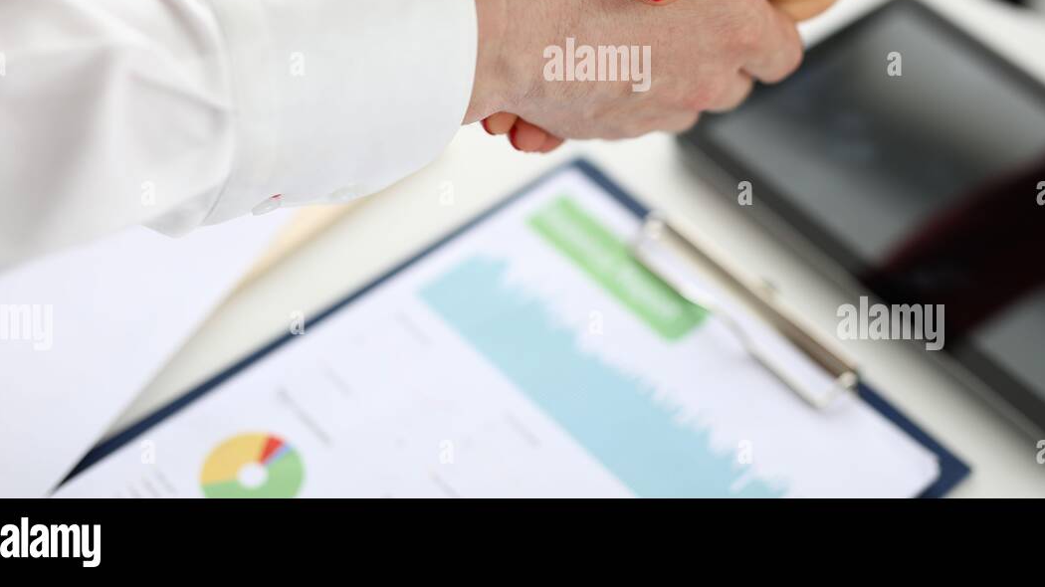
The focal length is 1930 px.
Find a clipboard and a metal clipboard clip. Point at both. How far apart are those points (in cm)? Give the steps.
Clipboard: at (639, 250), depth ≈ 68.9 cm
Metal clipboard clip: at (756, 301), depth ≈ 66.9 cm
Offset across the image ≈ 4.4 cm
Depth offset = 68.9 - 66.9 = 2.0 cm
Straight-line distance = sqrt(offset across the image^2 + depth offset^2) = sqrt(4.4^2 + 2.0^2) = 4.8 cm
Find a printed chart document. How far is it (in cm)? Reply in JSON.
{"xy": [518, 388], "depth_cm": 65.1}
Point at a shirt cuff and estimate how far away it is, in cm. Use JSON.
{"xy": [339, 67], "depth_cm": 58.8}
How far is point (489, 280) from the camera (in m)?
0.682
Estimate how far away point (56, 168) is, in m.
0.558
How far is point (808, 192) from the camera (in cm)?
70.2
